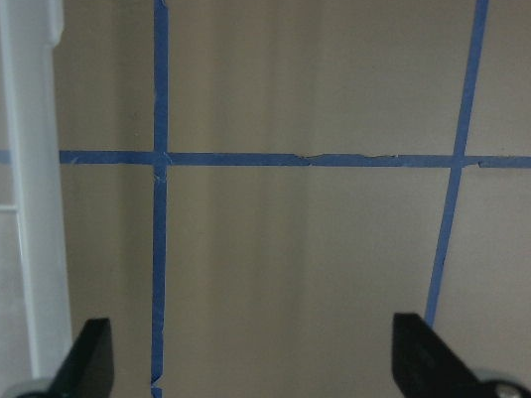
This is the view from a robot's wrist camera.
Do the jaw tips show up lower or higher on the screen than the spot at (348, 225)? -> lower
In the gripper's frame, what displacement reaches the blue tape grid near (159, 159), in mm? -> left: 55, up: 37, forward: 191
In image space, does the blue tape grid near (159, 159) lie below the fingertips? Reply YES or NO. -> NO
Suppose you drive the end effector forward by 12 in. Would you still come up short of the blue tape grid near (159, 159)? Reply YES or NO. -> NO
